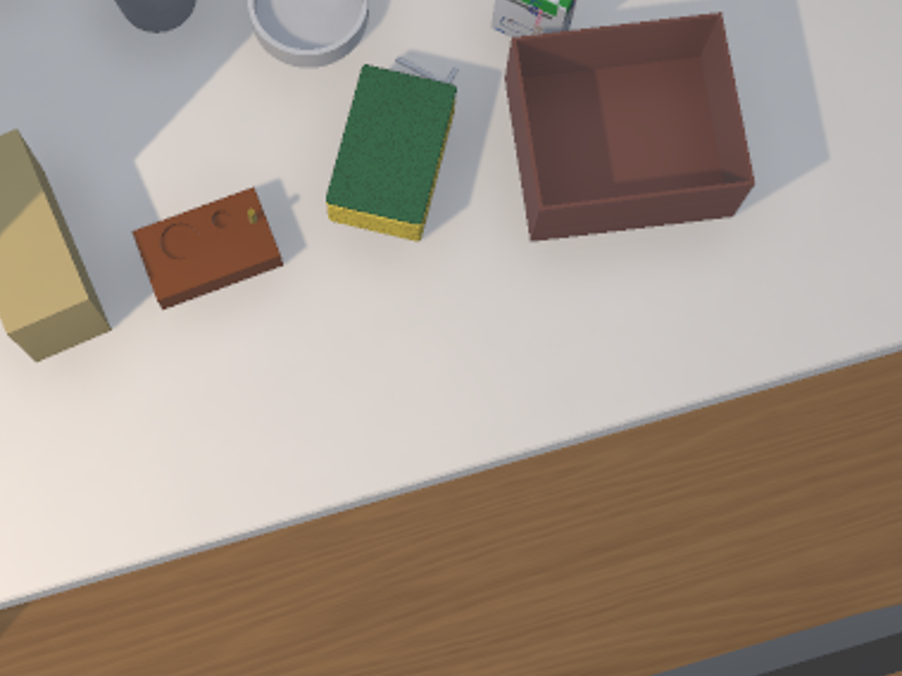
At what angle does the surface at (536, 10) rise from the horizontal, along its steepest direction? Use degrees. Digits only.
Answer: 89
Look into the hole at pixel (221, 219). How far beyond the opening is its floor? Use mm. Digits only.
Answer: 6
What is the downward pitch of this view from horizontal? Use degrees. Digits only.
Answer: 74
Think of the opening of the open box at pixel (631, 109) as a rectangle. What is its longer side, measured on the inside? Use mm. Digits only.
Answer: 133
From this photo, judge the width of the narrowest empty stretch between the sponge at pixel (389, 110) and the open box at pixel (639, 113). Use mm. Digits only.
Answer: 38
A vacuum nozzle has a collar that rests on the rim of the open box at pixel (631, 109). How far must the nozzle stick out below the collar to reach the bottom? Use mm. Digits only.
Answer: 57
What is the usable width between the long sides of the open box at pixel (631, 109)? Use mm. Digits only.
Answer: 114
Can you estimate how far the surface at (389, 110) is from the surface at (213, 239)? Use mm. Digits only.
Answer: 143
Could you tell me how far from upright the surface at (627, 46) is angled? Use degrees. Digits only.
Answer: 0
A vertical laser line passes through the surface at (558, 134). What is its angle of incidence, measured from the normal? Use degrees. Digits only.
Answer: 0
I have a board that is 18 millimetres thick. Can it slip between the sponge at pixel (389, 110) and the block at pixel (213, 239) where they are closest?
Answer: Yes
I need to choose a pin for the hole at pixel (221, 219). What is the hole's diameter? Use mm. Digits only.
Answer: 12
